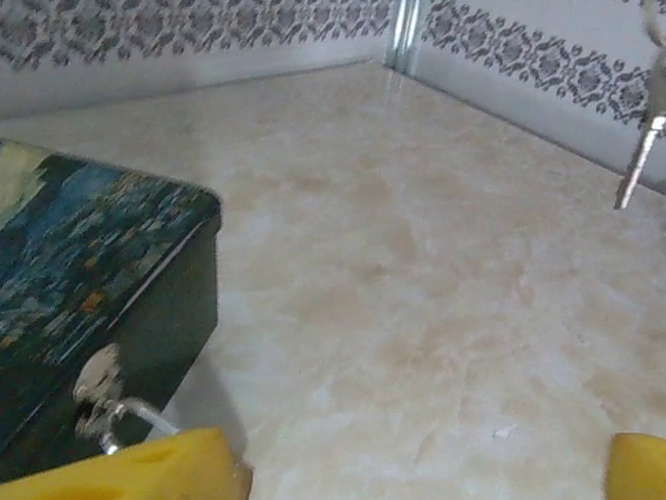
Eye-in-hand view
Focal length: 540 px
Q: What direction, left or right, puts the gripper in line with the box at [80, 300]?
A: Left.
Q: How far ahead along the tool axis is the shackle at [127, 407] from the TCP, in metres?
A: ~0.092 metres.
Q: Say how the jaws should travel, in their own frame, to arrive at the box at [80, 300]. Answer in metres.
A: 0.129 metres to the left, 0.031 metres down and 0.108 metres forward.
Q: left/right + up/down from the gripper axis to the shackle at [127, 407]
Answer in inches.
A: 4.4 inches to the left and 2.8 inches down.
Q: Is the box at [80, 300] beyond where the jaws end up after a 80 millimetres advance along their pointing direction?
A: Yes.
